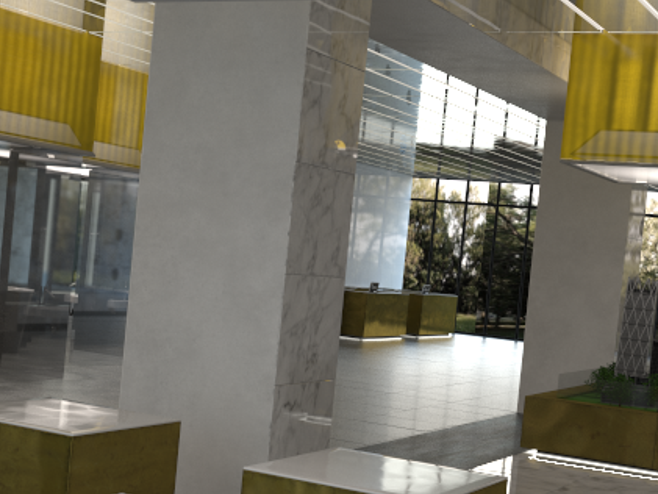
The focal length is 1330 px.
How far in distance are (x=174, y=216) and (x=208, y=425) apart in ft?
6.46

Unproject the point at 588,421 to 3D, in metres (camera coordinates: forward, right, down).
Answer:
(19.09, 3.51, 2.42)

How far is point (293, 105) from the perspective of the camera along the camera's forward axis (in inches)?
471

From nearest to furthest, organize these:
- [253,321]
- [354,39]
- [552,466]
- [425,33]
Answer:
[253,321] < [354,39] < [425,33] < [552,466]

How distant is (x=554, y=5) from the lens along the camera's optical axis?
17.2 meters

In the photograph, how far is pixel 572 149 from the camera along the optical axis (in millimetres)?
19003

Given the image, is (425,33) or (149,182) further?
(425,33)

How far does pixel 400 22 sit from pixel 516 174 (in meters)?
31.7

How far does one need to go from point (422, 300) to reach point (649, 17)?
29.6m

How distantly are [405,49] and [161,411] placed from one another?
7475mm

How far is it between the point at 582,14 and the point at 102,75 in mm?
10759

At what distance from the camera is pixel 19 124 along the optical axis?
20.7 metres

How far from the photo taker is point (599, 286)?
24715 mm

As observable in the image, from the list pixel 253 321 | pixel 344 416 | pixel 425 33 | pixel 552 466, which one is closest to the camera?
pixel 253 321

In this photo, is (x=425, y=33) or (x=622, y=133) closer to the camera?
(x=425, y=33)

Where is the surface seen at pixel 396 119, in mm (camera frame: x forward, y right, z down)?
(32355, 1524, -3017)

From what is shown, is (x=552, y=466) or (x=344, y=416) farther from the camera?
(x=344, y=416)

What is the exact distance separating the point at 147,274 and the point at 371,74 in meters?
12.9

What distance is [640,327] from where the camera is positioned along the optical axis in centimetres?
2113

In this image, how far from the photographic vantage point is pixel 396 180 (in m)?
51.6

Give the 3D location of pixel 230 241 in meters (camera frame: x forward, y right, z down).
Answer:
(12.15, -0.91, -0.05)

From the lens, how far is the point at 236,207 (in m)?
12.1

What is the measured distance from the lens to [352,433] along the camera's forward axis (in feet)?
64.3
